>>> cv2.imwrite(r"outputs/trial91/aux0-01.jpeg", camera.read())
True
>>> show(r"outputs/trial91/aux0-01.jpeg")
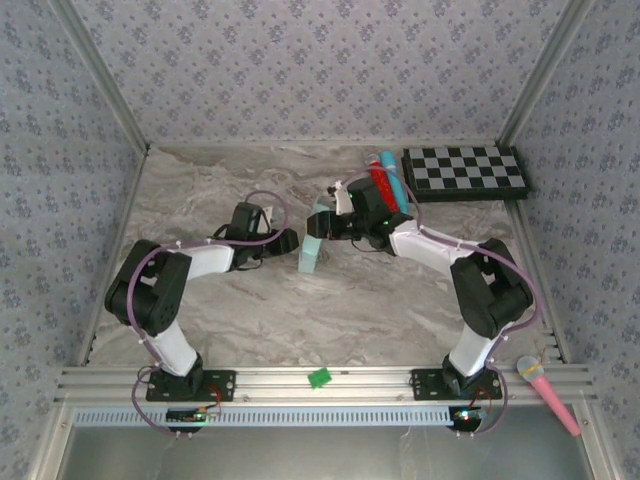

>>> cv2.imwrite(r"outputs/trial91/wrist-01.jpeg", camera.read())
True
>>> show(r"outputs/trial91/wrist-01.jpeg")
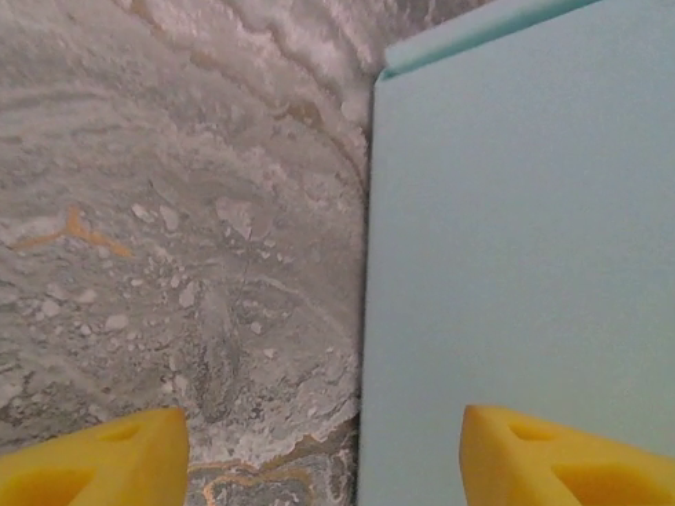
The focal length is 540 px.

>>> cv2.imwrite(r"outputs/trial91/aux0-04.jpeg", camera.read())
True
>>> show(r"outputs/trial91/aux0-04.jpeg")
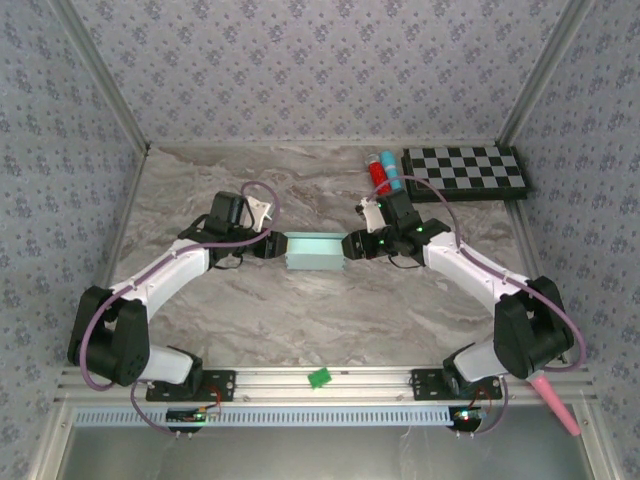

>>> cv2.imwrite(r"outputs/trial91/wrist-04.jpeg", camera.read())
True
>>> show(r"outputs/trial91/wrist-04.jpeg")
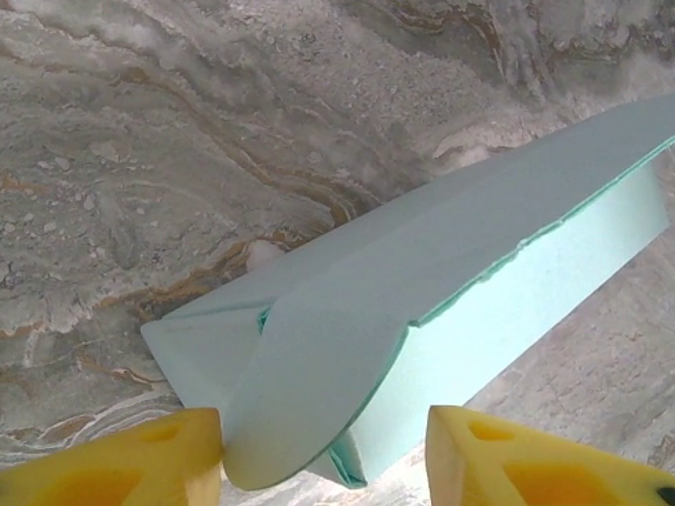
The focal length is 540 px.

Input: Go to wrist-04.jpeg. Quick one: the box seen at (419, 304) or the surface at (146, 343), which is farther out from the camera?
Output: surface at (146, 343)
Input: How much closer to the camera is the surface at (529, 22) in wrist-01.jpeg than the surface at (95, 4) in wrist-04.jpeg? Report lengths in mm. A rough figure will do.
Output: 86
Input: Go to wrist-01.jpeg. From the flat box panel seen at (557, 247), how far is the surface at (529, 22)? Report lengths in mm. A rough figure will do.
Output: 51
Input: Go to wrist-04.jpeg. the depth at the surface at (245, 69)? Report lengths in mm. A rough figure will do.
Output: 233
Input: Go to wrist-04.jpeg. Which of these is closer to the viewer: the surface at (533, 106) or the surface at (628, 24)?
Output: surface at (533, 106)
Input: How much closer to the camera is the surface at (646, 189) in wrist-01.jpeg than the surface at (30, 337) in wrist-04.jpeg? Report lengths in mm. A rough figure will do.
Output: 80
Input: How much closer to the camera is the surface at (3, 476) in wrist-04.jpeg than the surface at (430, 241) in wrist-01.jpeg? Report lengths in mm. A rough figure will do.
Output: 61
